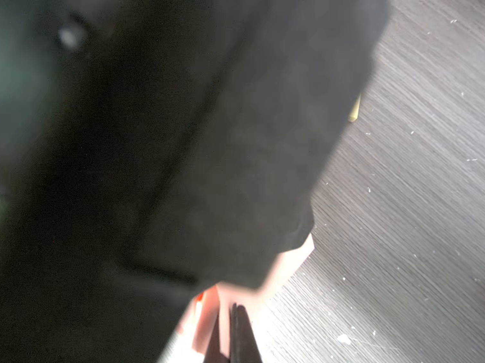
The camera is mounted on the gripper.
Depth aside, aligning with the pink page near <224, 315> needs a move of 0.004m left and 0.013m up.
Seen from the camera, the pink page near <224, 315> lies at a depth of 0.081m.
